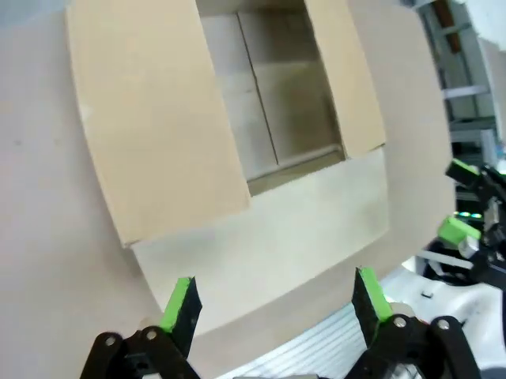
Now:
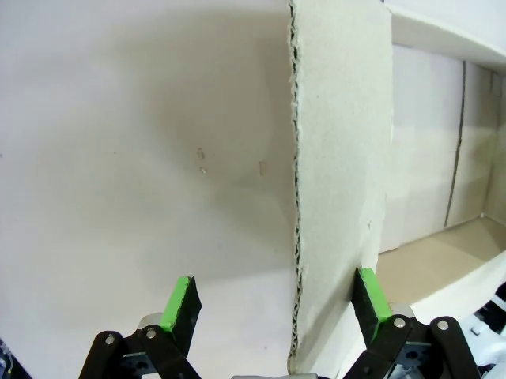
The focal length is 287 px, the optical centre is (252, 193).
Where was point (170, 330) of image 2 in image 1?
on the gripper
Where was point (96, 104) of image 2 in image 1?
out of view
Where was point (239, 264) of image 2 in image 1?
[61, 225]
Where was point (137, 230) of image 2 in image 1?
out of view
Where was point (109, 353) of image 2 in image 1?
on the gripper
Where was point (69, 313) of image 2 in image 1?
out of view
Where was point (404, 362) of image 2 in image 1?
on the gripper
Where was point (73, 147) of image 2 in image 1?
out of view
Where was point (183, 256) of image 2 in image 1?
[20, 222]
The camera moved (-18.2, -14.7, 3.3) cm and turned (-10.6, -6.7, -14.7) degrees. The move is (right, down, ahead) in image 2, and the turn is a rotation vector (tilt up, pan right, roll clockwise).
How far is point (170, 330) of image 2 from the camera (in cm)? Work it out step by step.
In image 1: it moves with the camera, so can't triangulate
Estimated depth ≈ 9.7 cm
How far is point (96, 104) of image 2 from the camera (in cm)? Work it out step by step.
In image 1: out of view, so can't triangulate
Estimated depth ≈ 19.9 cm
